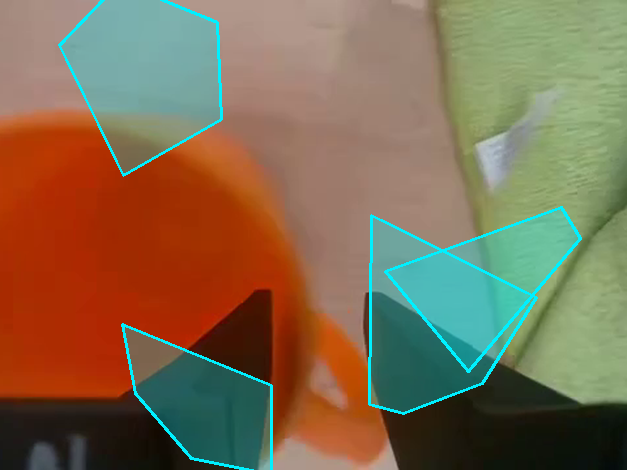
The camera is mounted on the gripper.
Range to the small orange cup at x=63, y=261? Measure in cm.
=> 14.2
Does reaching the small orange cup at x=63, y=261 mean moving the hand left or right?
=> left
